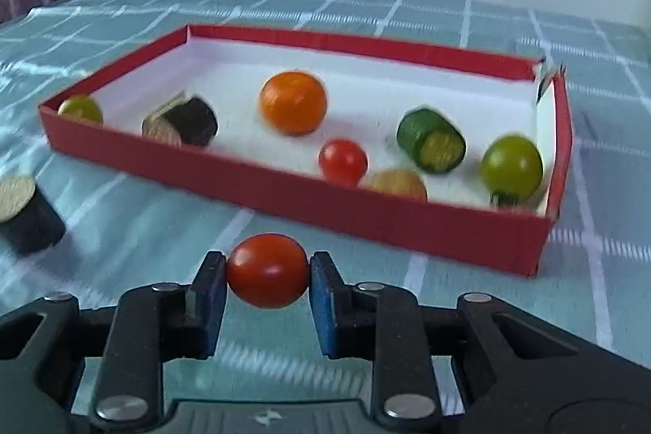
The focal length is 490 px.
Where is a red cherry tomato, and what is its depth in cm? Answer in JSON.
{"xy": [267, 279], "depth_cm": 11.8}
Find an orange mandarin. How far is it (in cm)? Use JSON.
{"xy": [294, 102], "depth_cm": 30.2}
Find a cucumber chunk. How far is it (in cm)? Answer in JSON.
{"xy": [431, 141], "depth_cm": 25.8}
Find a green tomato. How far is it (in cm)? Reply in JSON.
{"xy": [511, 164], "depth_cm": 22.5}
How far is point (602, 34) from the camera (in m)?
0.490
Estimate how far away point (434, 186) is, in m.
0.259
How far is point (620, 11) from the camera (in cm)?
83.1
